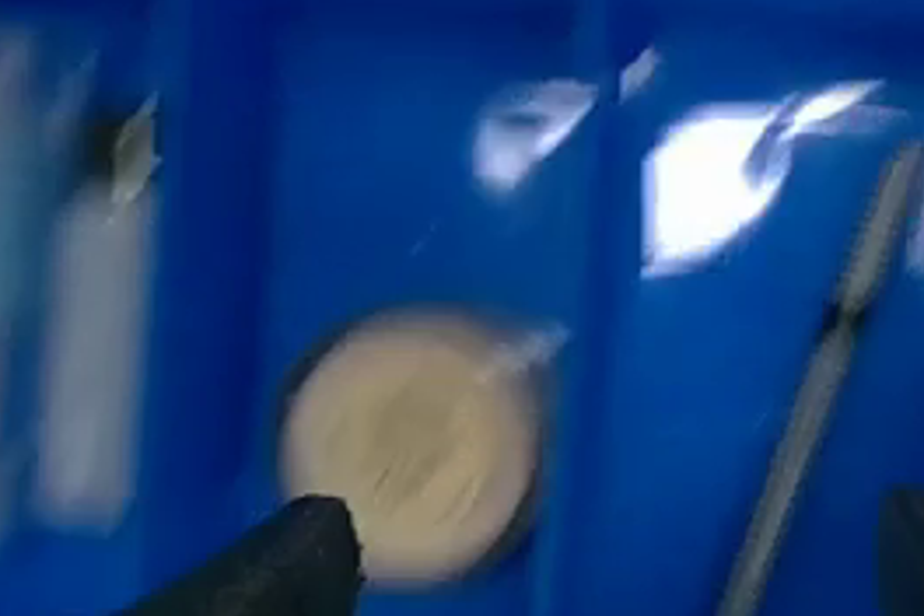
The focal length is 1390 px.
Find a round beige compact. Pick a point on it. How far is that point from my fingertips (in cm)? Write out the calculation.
Where the fingertips would meet: at (612, 518), depth ≈ 14.9 cm
Round beige compact: at (407, 446), depth ≈ 29.2 cm
Ahead = object depth - fingertip depth = 29.2 - 14.9 = 14.3 cm
Right of the fingertips ≈ -4.8 cm
Down from the fingertips ≈ 0.3 cm
Total distance = √(ahead² + right² + down²) = √(14.3² + (-4.8)² + 0.3²) = 15.1 cm
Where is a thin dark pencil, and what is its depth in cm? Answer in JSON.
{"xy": [803, 425], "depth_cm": 30.6}
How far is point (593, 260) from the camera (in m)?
0.289
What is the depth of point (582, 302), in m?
0.283
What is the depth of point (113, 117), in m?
0.297
